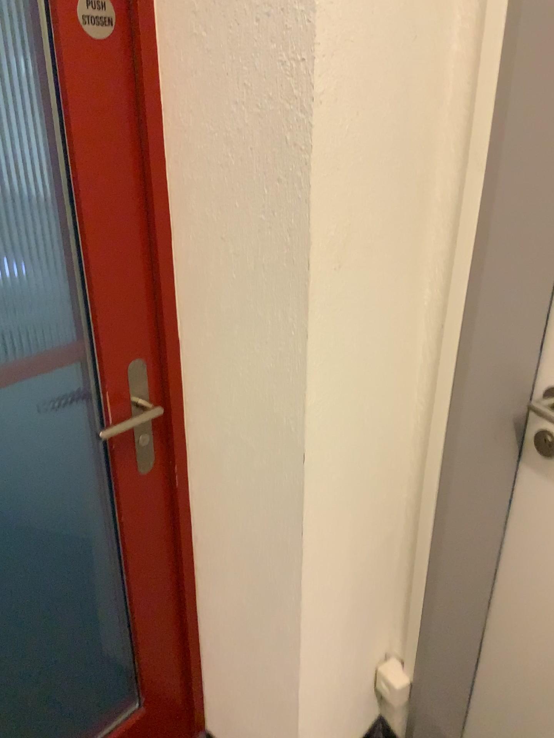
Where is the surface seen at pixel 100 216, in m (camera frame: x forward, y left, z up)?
(0.94, 0.27, 0.22)

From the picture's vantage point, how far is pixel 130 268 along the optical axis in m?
1.01

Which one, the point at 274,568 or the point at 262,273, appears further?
the point at 274,568

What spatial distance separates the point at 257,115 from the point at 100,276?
1.16 ft

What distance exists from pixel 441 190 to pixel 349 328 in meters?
0.29

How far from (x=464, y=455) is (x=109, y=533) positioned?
0.75m

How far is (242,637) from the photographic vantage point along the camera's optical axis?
126cm

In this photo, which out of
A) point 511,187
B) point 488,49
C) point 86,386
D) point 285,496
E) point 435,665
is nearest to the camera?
point 488,49

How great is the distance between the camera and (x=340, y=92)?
0.77 meters

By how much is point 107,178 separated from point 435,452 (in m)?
0.73

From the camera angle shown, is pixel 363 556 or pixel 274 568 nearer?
pixel 274 568

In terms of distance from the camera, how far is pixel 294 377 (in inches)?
35.6

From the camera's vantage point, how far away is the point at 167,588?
51.3 inches

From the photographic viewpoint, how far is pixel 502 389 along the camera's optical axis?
1.08m

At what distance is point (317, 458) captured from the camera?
986mm

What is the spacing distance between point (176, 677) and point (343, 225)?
44.8 inches

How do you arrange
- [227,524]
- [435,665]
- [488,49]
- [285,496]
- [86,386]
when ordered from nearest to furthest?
1. [488,49]
2. [285,496]
3. [86,386]
4. [227,524]
5. [435,665]

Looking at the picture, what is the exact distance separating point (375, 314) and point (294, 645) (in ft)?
2.06

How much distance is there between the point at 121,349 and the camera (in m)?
1.04

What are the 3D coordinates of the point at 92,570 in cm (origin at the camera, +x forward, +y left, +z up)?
(207, 62, -71)

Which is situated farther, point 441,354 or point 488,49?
point 441,354

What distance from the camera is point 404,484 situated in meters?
1.24

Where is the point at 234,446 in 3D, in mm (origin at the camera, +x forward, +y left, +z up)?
(1073, 73, -150)
